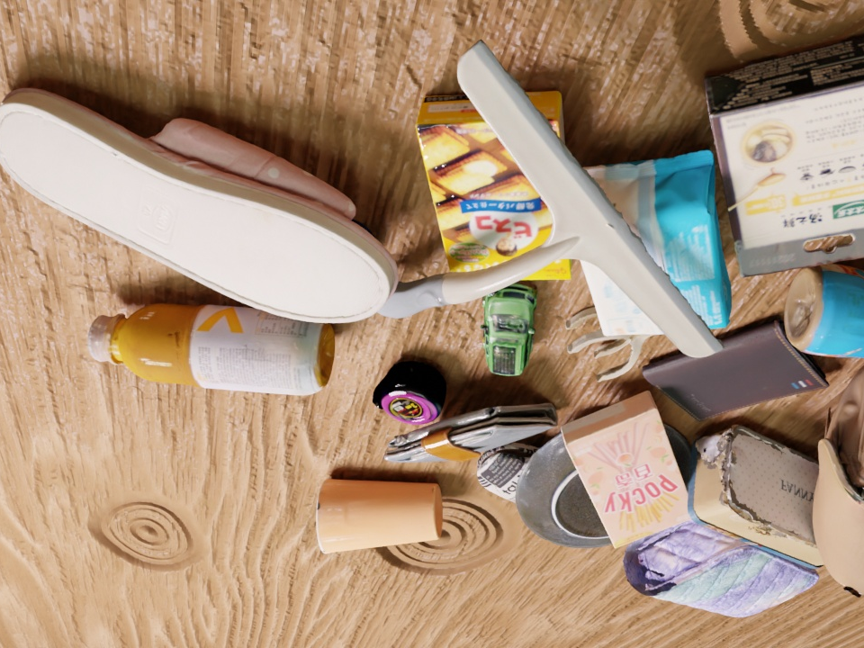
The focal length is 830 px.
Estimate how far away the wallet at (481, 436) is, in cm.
74.3
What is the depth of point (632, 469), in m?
0.729
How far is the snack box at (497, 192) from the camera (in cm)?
54.2
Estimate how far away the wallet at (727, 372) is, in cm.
68.5
